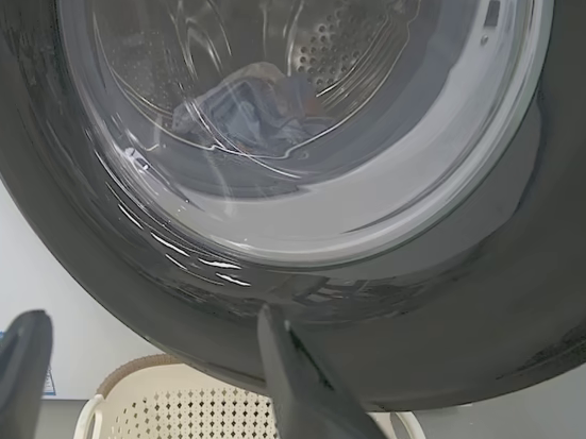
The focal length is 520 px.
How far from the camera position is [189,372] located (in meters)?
0.513

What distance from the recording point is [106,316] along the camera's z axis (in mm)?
502

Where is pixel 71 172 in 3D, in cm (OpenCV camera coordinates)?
(-17.7, -3.8, 39.4)

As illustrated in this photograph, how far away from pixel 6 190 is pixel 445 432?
0.544 m

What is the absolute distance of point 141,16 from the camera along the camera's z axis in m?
0.399

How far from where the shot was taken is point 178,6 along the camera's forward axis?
408 millimetres

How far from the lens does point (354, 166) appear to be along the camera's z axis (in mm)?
479

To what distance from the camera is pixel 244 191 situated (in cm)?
46.7

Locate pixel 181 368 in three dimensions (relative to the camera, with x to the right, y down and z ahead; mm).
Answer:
(-111, 151, 506)

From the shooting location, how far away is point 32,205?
39.4 cm

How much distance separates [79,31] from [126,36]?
0.039 m

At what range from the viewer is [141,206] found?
1.385ft

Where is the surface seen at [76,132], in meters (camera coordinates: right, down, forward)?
(-0.172, -0.070, 0.390)

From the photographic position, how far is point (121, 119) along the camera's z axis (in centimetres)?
41.9
